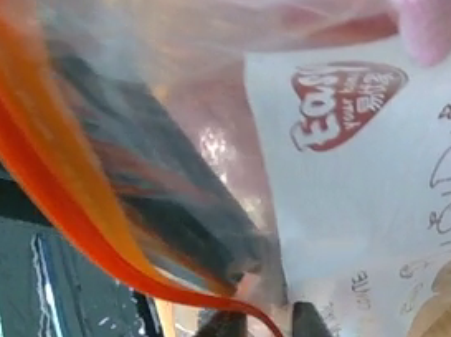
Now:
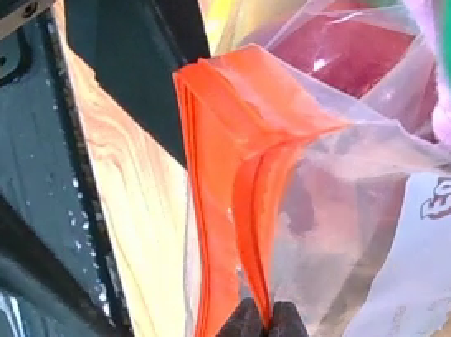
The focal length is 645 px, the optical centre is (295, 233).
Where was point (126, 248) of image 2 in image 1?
hidden
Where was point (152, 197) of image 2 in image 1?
hidden
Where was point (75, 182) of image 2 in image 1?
hidden
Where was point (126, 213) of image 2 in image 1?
hidden
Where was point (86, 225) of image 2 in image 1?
hidden
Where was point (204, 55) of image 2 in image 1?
moved
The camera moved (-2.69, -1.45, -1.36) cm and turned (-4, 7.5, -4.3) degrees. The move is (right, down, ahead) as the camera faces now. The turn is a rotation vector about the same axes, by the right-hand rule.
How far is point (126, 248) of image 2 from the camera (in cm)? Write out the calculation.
In image 1: hidden, so can't triangulate
Depth by eye ≈ 36.2 cm
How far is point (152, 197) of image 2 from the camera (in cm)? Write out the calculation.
In image 1: hidden, so can't triangulate
Depth by eye ≈ 35.7 cm
